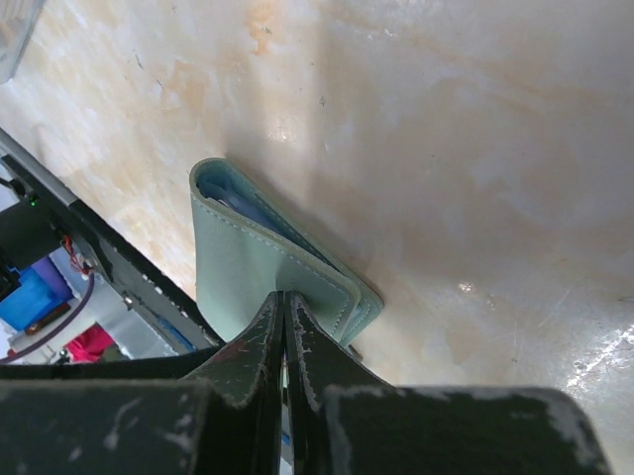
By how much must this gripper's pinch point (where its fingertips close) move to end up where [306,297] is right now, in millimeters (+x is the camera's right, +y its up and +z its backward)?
(7, 2, 9)

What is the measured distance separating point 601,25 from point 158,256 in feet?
0.91

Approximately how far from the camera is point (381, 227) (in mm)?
117

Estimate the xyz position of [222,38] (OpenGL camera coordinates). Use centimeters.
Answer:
(-2.6, 5.4, -11.5)

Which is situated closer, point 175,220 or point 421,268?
point 421,268

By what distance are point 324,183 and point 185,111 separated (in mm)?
64

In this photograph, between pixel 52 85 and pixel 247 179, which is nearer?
pixel 247 179

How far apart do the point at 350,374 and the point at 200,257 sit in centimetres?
10.7

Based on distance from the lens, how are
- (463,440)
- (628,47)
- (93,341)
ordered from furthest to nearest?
(93,341)
(628,47)
(463,440)

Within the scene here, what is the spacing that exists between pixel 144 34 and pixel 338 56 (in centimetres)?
8.2

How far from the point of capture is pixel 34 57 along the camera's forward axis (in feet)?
0.75

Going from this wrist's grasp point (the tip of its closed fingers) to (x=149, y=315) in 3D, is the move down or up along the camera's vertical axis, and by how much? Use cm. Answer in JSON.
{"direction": "down", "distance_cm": 5.5}

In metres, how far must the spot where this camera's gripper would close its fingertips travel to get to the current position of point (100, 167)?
0.18

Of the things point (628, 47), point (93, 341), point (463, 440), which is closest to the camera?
point (463, 440)

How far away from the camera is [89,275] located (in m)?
0.52

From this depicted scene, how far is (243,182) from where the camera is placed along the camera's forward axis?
0.477ft

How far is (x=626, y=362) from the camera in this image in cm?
9.0

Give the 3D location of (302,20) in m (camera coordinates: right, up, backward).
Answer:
(-0.003, 0.048, -0.094)

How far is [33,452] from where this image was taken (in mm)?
29

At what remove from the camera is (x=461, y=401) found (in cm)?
3.3

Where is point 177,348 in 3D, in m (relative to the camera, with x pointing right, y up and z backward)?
(-0.135, -0.108, -0.407)

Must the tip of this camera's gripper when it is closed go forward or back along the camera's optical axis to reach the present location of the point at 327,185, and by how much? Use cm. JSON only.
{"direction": "back", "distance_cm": 2.7}

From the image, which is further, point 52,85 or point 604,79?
point 52,85

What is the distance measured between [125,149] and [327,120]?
0.15 metres

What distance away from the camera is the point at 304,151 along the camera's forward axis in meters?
0.12

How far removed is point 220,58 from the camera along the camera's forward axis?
0.12 m

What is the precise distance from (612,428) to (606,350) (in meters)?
0.03
